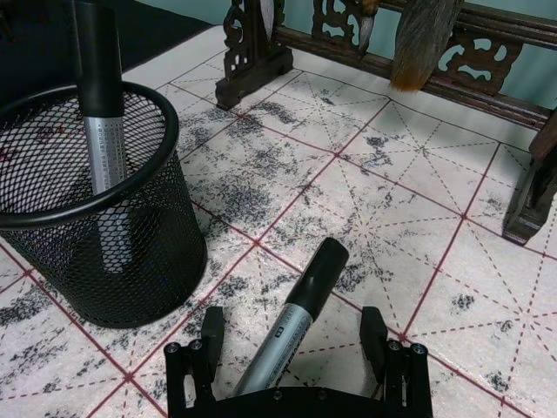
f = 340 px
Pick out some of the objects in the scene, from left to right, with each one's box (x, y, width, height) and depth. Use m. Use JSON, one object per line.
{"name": "black mesh pen holder", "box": [0, 83, 206, 245], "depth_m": 0.145}
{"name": "black and silver marker", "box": [71, 0, 60, 273], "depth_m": 0.147}
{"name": "dark wooden brush rack", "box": [216, 0, 341, 245], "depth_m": 0.204}
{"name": "black and silver marker", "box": [236, 238, 113, 157], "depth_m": 0.179}

